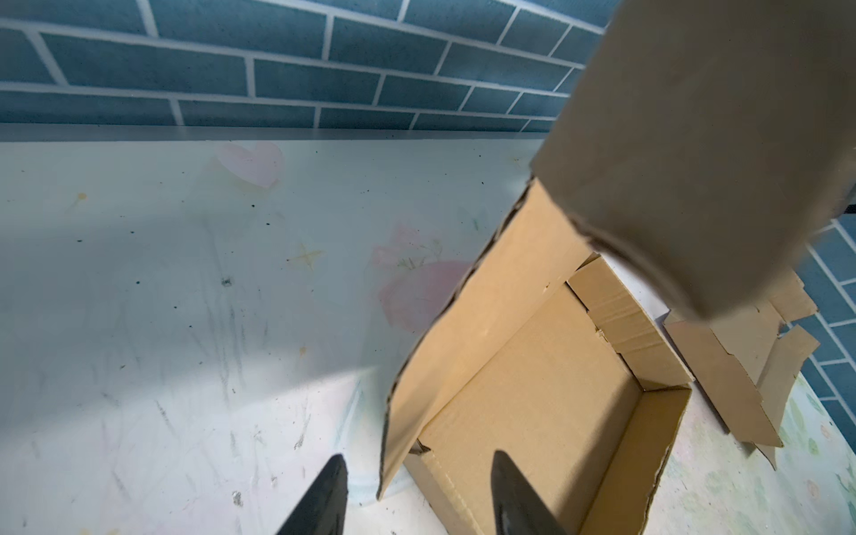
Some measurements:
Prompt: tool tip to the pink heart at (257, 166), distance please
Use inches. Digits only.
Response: 10.8

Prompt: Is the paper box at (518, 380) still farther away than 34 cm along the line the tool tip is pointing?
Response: No

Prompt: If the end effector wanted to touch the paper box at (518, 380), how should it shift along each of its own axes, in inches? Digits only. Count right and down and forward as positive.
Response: 4.1, 4.6, 6.5

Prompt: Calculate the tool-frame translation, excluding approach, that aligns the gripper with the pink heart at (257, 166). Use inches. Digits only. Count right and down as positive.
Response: -5.5, -2.4

